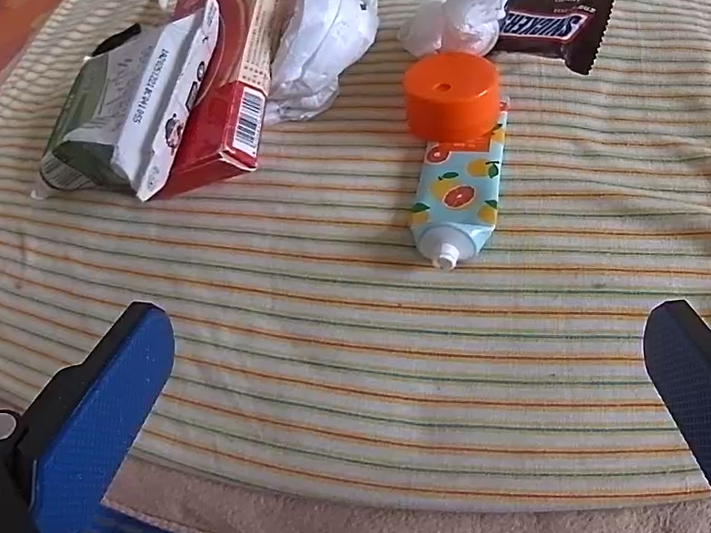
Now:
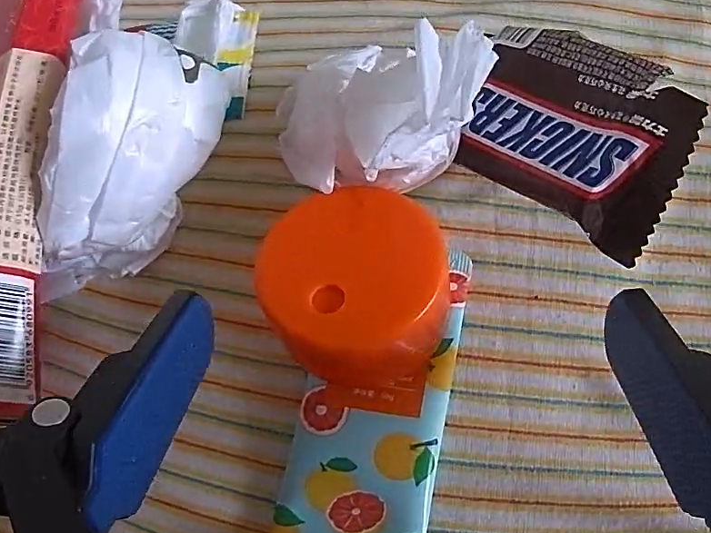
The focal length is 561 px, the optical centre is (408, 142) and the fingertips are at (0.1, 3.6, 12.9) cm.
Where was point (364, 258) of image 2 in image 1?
[458, 72]
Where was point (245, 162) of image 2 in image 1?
[375, 64]
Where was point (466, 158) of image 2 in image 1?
[503, 44]
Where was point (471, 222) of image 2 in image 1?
[507, 81]
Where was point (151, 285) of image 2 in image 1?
[322, 122]
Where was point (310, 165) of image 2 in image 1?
[425, 43]
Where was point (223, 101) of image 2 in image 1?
[375, 19]
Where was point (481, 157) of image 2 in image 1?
[510, 41]
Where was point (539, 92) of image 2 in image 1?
[536, 9]
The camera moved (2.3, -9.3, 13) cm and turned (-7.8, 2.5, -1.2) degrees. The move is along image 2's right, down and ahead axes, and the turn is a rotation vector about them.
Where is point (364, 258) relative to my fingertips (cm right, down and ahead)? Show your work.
Match in image 1: (458, 72)
Lens distortion: small
Without the rotation = (458, 72) rotated by (7.8, -2.5, 1.2) degrees = (437, -6)
Shift in y = -6 - 258 = -264 px
Pixels from centre = -6 - 142 = -148 px
Depth = (focal length * move down - pixels from centre * move ahead) / shift = (561 * (-9.3) - (-148) * 13) / (-264) = (-5217.3 - (-1924)) / (-264) = -3293.3 / (-264) = 12.5 cm
Right of the camera = (x - centre x) * depth / focal length = (364 - 408) * 12.5 / 561 = -1.0 cm
Down from the camera = (y - centre y) * depth / focal length = (258 - 142) * 12.5 / 561 = 2.6 cm
Offset = (right, down, depth) - fingertips = (-1.0, 2.6, 12.5) - (0.1, 3.6, 12.9) = (-1.1, -1.0, -0.4) cm
Between the fingers? maybe
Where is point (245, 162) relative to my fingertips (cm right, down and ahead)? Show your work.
Match in image 1: (375, 64)
Lens distortion: small
Without the rotation = (375, 64) rotated by (7.8, -2.5, 1.2) degrees = (352, -17)
Shift in y = -17 - 162 = -179 px
Pixels from centre = -17 - 142 = -159 px
Depth = (focal length * move down - pixels from centre * move ahead) / shift = (561 * (-9.3) - (-159) * 13) / (-179) = (-5217.3 - (-2067)) / (-179) = -3150.3 / (-179) = 17.6 cm
Right of the camera = (x - centre x) * depth / focal length = (245 - 408) * 17.6 / 561 = -5.1 cm
Down from the camera = (y - centre y) * depth / focal length = (162 - 142) * 17.6 / 561 = 0.6 cm
Offset = (right, down, depth) - fingertips = (-5.1, 0.6, 17.6) - (0.1, 3.6, 12.9) = (-5.2, -3.0, 4.7) cm
Between the fingers? no
